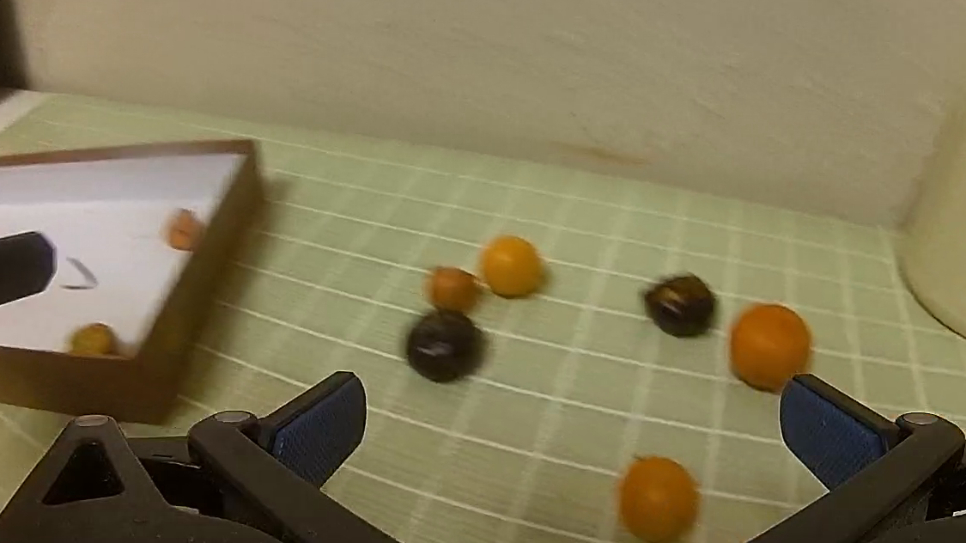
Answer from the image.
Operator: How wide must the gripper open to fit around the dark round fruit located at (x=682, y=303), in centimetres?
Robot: 3.6 centimetres
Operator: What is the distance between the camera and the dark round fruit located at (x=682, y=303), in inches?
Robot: 12.9 inches
